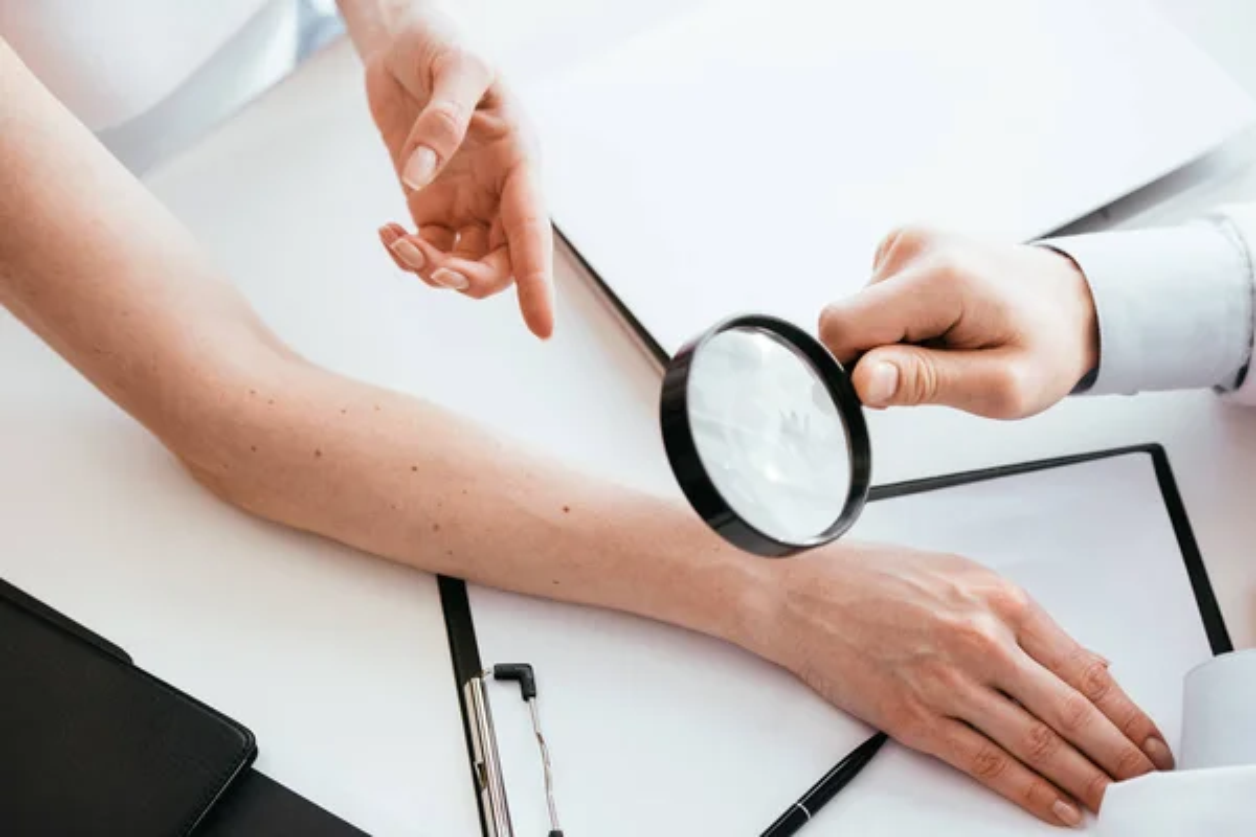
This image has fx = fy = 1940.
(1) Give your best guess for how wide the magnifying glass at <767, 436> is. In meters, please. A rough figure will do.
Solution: 0.08 m.
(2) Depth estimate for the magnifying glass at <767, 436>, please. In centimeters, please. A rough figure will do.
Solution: 67 cm.
